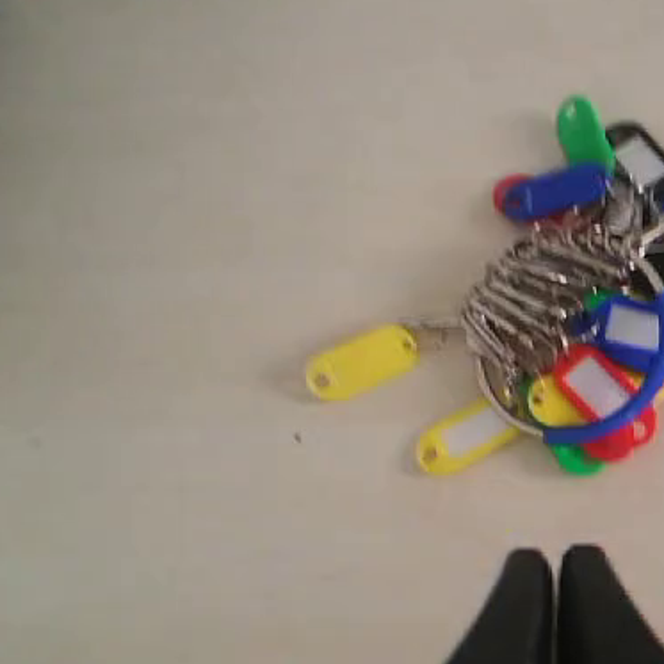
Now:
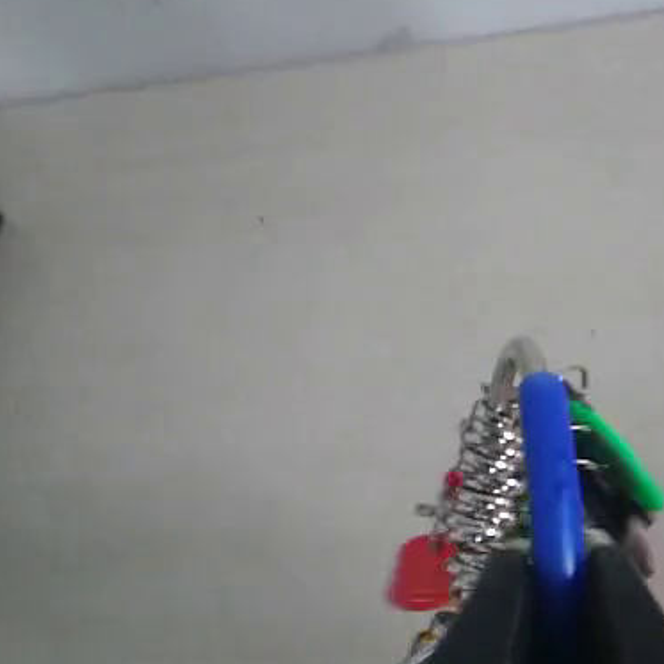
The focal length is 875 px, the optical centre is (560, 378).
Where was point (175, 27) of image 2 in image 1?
out of view
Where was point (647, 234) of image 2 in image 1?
out of view
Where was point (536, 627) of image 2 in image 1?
on the gripper
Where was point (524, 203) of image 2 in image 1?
out of view
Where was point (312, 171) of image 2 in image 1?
out of view
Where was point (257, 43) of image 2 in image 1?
out of view
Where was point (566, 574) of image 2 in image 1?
on the gripper
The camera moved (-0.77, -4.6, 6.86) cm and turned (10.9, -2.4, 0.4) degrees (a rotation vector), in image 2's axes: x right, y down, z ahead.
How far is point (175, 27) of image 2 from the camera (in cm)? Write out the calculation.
Match in image 1: out of view, so can't triangulate
Depth by eye ~ 44.3 cm
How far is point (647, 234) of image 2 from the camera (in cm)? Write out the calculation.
Match in image 1: out of view, so can't triangulate
Depth by eye ~ 36.3 cm
